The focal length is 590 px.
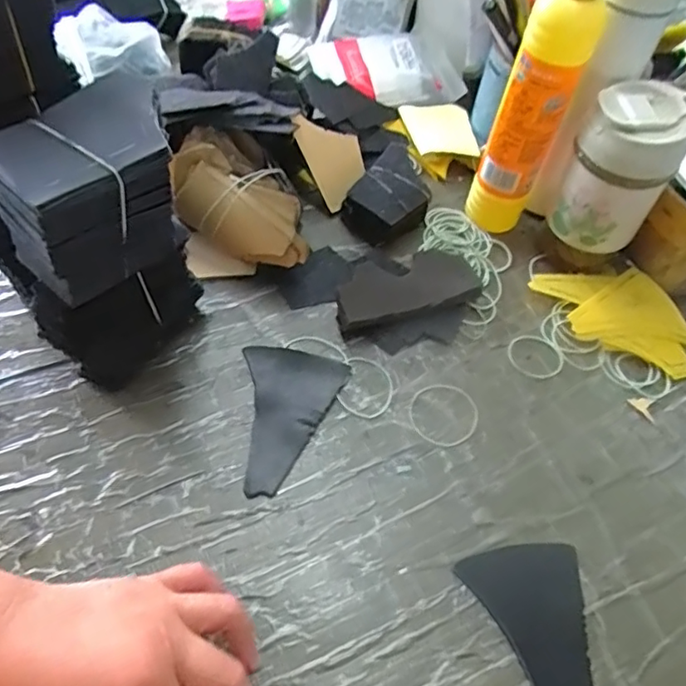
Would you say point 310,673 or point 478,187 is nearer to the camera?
point 310,673

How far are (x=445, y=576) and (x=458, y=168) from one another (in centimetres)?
42.3

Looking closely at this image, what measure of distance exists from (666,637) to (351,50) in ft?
2.092

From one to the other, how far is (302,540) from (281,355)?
0.149 metres

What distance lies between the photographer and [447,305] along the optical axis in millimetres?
503

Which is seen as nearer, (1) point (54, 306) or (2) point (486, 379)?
(1) point (54, 306)

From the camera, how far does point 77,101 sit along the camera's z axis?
13.26 inches

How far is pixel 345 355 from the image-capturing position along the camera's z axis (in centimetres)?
47.9

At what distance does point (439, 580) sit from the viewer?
0.385 m

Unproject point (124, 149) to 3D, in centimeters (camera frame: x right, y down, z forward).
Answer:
(-11.8, -10.5, 31.9)

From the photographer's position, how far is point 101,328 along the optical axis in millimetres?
400

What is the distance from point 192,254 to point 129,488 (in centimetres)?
21.8

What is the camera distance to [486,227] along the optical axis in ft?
1.891

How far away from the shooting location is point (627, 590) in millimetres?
389

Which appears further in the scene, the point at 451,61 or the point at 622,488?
the point at 451,61

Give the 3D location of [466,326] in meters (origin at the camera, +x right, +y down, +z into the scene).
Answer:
(0.107, -0.014, 0.507)

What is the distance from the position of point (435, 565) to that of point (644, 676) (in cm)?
14.1

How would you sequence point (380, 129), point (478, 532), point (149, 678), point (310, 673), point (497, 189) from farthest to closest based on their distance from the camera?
point (380, 129), point (497, 189), point (478, 532), point (310, 673), point (149, 678)

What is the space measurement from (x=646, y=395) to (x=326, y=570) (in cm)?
29.7

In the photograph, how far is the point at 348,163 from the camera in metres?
0.562

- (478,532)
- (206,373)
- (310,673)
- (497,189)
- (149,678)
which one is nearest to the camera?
(149,678)

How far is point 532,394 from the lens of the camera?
1.565 feet

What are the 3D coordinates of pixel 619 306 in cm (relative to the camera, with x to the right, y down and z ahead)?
(24.4, -3.3, 51.7)
